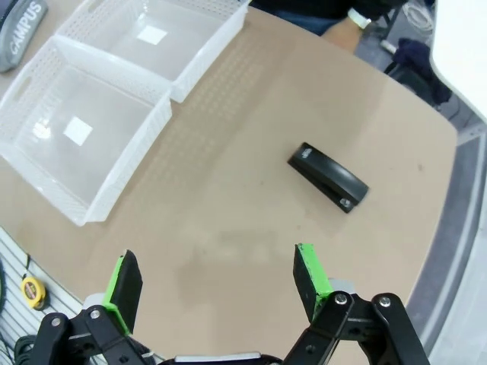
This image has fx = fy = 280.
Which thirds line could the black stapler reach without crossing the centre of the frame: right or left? right
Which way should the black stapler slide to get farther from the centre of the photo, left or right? right
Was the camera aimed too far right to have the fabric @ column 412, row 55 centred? no
